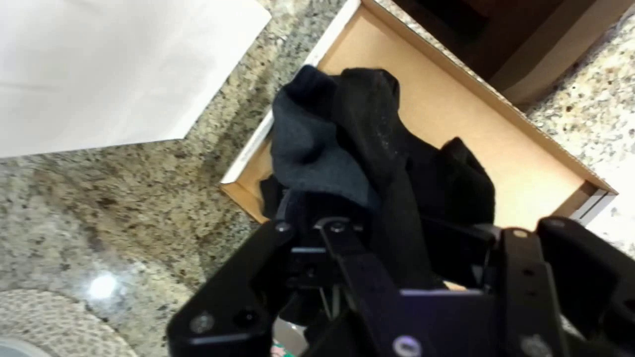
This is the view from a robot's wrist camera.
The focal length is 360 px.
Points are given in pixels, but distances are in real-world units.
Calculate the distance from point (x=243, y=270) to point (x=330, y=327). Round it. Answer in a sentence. My estimate is 3 centimetres.
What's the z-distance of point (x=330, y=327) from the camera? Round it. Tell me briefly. 9 centimetres.
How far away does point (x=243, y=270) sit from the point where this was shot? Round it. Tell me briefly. Roughly 10 centimetres.
